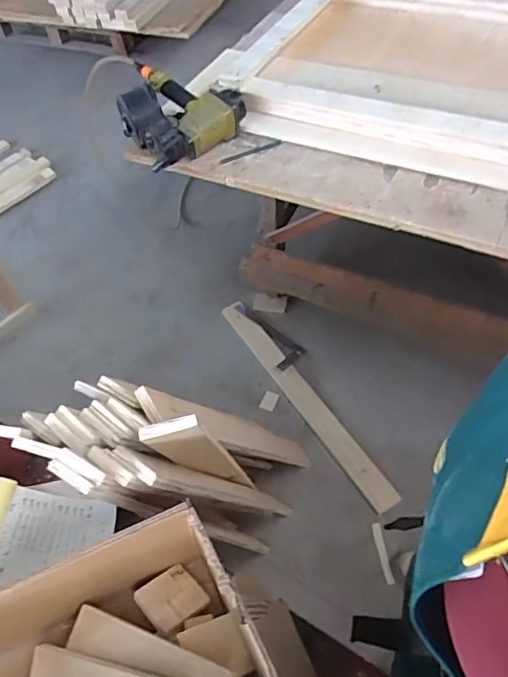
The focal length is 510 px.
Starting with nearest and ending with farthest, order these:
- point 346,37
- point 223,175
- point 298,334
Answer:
1. point 223,175
2. point 346,37
3. point 298,334

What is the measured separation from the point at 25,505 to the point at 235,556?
642 millimetres

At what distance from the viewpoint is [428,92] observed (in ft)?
4.071

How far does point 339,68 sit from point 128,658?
1335 mm

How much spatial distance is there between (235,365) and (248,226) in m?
0.702

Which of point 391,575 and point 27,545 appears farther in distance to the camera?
point 391,575

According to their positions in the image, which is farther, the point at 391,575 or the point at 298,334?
the point at 298,334

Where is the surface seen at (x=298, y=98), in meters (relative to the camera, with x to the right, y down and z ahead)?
(0.104, -0.578, 1.246)

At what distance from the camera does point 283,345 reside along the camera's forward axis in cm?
168.3

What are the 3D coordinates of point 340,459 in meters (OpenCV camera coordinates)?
(0.235, 0.335, 1.417)

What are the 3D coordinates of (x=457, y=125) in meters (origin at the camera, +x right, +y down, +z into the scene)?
(0.419, -0.442, 1.098)

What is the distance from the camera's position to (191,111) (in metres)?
1.182

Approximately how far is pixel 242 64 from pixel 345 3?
425 millimetres

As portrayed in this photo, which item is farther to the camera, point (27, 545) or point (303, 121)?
point (303, 121)

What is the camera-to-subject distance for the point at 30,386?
4.905 feet

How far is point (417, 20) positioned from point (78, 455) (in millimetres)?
1453

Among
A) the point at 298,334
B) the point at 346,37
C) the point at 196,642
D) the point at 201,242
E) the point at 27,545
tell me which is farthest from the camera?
the point at 201,242

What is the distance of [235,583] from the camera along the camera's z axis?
19.70 inches

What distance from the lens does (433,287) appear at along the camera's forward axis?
162.1 centimetres

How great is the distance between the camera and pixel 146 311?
6.114 ft

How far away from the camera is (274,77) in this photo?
4.281ft

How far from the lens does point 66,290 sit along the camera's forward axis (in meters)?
2.103

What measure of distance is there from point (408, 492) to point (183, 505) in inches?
36.66
